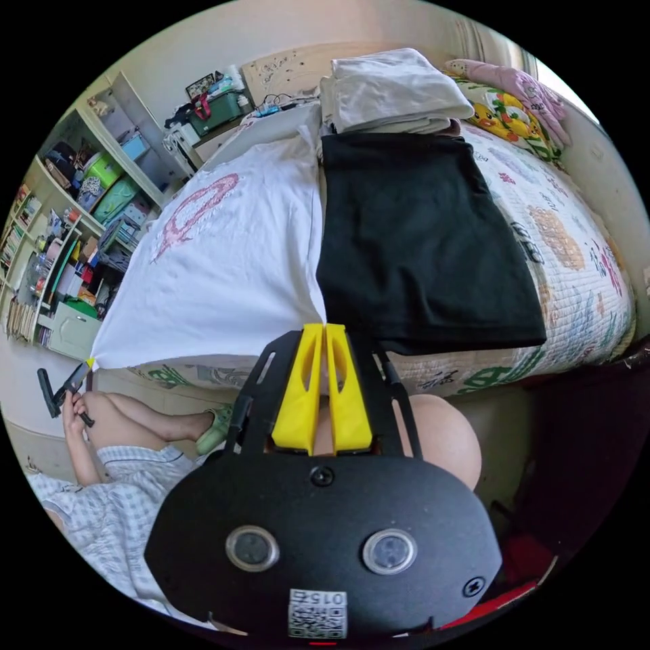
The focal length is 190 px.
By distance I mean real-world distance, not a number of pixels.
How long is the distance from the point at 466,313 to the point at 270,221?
0.655m

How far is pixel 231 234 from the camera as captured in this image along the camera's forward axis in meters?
0.613

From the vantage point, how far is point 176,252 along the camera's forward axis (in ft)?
2.207

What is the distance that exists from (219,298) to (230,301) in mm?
49

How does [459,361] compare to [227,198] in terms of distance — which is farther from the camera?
[227,198]

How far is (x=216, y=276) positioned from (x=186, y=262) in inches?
9.28

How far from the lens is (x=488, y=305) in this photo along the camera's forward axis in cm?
33.4

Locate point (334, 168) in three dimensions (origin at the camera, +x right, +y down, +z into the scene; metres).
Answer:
(0.025, -0.565, 0.522)

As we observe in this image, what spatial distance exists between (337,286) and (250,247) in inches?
14.55

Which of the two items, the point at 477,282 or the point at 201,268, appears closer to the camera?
the point at 477,282

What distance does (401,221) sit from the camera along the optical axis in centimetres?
42.9

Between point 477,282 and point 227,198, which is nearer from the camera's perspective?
point 477,282

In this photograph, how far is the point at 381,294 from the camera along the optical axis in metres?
0.368

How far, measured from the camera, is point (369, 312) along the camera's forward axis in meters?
0.362

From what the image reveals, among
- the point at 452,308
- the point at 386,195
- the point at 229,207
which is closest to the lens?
the point at 452,308

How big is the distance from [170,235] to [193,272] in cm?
49.2

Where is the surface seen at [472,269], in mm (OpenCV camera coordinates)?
(340, -146, 358)

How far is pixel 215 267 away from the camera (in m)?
0.572

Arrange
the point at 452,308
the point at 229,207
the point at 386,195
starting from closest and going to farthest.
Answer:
the point at 452,308, the point at 386,195, the point at 229,207

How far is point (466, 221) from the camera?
39.9 cm

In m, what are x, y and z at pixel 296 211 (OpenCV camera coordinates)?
(-0.110, -0.420, 0.590)

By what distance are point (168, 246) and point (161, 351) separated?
0.579 meters

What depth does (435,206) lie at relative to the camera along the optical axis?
0.424 meters
